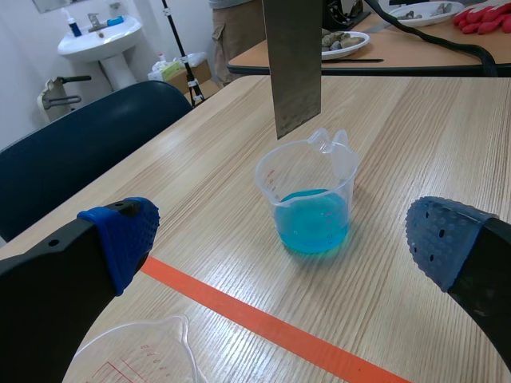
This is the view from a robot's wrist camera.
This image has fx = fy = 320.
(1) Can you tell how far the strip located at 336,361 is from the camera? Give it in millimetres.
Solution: about 235 millimetres
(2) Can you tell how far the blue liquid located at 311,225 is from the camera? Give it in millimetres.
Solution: about 284 millimetres
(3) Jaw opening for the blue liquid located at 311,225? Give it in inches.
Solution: about 2.6 inches
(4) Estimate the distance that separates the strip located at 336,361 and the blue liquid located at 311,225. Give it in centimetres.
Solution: about 11.0 centimetres
